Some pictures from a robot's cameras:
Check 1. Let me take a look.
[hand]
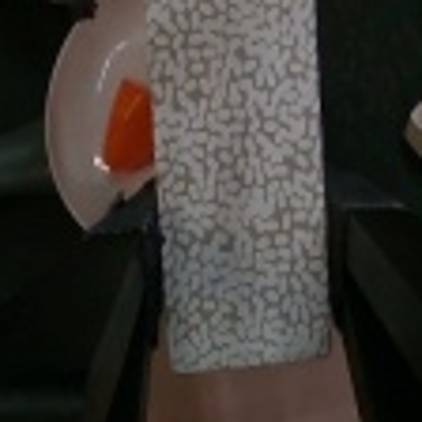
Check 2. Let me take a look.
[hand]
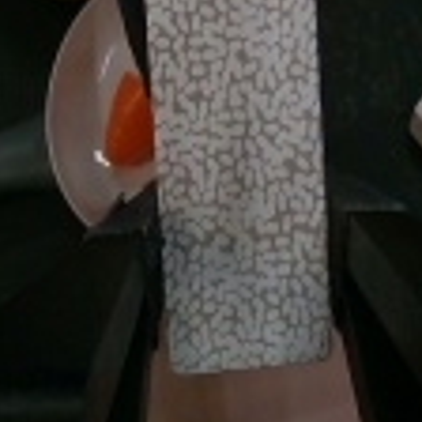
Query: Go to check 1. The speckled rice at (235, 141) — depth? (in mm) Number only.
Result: 123
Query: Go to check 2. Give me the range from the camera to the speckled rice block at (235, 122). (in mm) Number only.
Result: 124
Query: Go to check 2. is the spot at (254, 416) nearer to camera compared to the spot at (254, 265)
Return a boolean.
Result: False
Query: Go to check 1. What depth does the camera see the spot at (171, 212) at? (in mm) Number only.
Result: 126
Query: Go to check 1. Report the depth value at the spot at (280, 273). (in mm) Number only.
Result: 126
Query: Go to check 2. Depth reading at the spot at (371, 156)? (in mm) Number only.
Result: 265
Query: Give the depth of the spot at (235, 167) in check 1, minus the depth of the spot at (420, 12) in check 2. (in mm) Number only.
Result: -153
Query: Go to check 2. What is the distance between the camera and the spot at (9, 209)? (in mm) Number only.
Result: 317
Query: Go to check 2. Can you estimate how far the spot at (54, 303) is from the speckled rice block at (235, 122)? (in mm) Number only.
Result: 50
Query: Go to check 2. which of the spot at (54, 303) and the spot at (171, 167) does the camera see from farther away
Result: spot at (171, 167)
